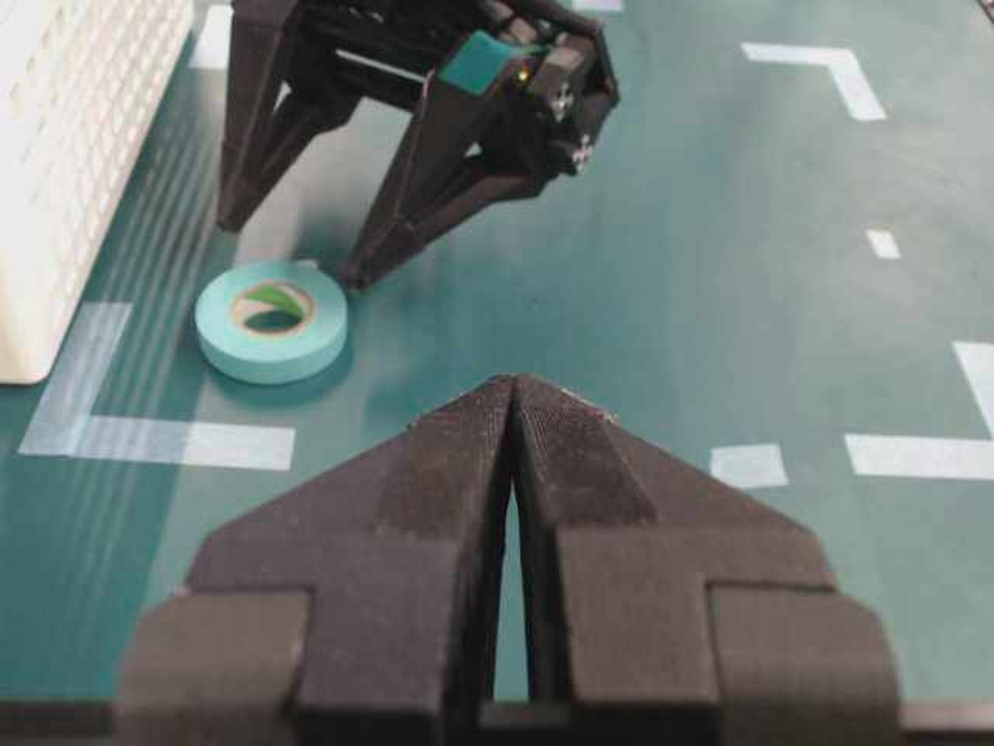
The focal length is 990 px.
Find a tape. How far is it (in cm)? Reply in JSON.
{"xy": [253, 353], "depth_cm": 33.9}
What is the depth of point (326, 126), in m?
0.364
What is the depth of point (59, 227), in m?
0.334
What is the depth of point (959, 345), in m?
0.389
